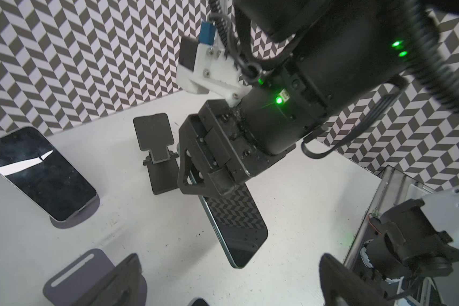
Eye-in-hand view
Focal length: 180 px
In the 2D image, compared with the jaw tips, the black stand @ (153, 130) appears higher.
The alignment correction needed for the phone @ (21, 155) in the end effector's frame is 0.312 metres to the left and 0.035 metres down.
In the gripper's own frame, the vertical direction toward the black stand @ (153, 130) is down.
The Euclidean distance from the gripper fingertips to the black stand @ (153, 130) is 0.332 metres.
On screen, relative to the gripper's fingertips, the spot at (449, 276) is lower.
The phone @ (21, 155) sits 0.366 metres from the gripper's fingertips.
